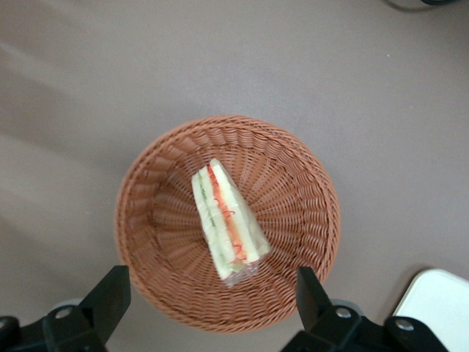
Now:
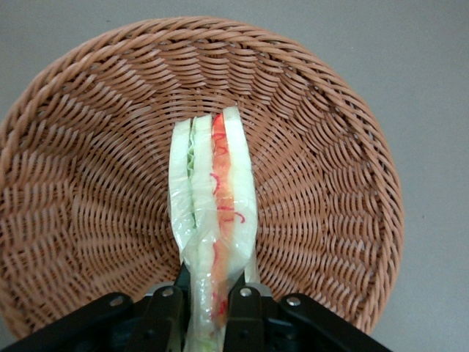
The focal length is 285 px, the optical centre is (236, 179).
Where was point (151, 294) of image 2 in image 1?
on the gripper
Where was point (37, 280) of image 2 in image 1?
[157, 281]
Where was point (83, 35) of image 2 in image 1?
[127, 147]
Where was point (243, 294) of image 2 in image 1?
on the gripper
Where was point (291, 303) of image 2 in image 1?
on the gripper
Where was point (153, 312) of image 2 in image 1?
on the gripper
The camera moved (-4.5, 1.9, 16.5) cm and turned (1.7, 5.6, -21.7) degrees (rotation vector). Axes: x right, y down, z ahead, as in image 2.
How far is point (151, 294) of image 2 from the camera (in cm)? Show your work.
Same point in image 1: it moves with the camera, so can't triangulate
Depth ~ 11.9 cm
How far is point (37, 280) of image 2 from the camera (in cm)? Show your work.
Same point in image 1: (157, 281)
Lens distortion: small
With the camera's turn undone = (157, 281) rotated by (-1.7, -5.6, 21.7) degrees = (90, 251)
Disparity in x = 90 - 37 = 53 px
Pixels from centre = 90 - 236 = -146 px
Depth = (focal length * move right - pixels from centre * move ahead) / disparity = (285 * (-4.5) - (-146) * 16.5) / 53 = (-1282.5 - (-2409)) / 53 = 1126.5 / 53 = 21.3 cm
